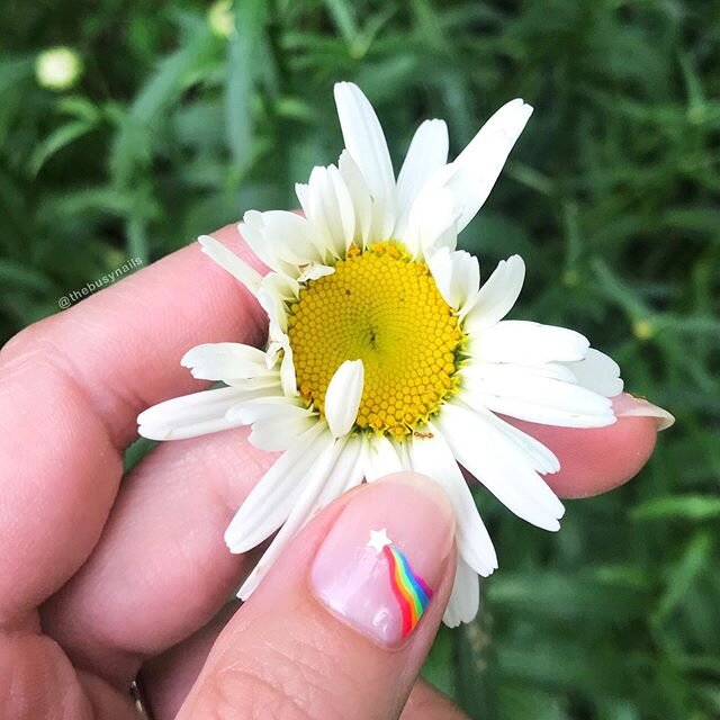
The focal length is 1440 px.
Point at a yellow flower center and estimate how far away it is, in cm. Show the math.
Location: (378, 335)
Edges: (335, 266), (428, 416)
Span in the image = sqrt((428 - 335)^2 + (416 - 266)^2) = 176 px
Actual span ≈ 1.9 cm
Distance from the camera = focal length * actual span / span in the image = 1440 * 1.9 / 176 = 15.5 cm
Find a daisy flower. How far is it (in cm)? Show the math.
Location: (390, 348)
Edges: (354, 87), (449, 622)
Span in the image = sqrt((449 - 354)^2 + (622 - 87)^2) = 543 px
Actual span ≈ 5.8 cm
Distance from the camera = focal length * actual span / span in the image = 1440 * 5.8 / 543 = 15.4 cm
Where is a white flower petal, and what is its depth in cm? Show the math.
Location: (297, 511)
Edges: (244, 599), (340, 440)
Span in the image = sqrt((340 - 244)^2 + (599 - 440)^2) = 186 px
Actual span ≈ 2.0 cm
Distance from the camera = focal length * actual span / span in the image = 1440 * 2.0 / 186 = 15.5 cm
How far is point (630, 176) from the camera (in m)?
0.23
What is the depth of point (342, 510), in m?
0.15
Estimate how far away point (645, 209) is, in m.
0.23
